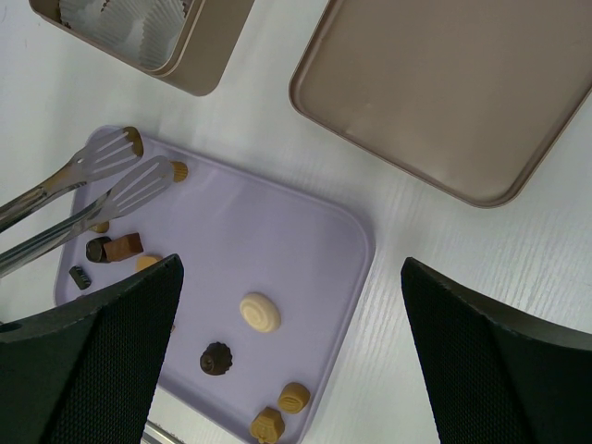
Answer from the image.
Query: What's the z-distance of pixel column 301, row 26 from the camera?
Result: Estimated at 29.3 centimeters.
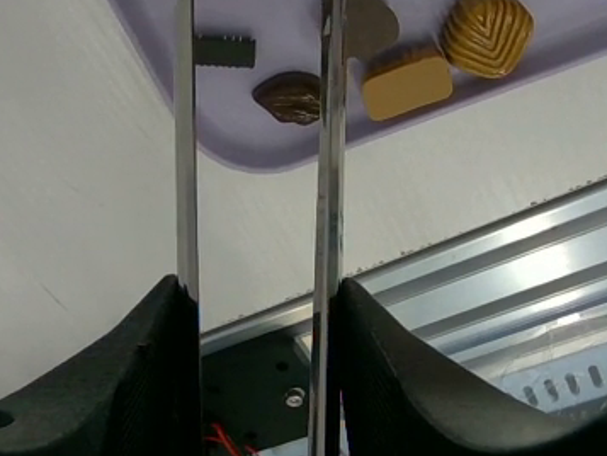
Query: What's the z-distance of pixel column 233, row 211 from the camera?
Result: Estimated at 29.6 centimeters.
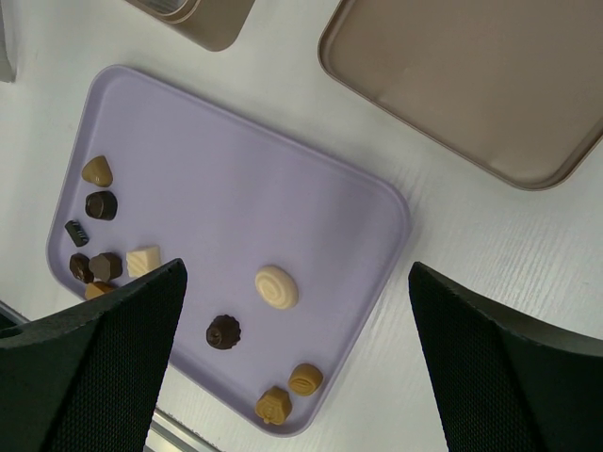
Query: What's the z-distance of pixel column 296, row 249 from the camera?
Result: Estimated at 28.7 centimeters.
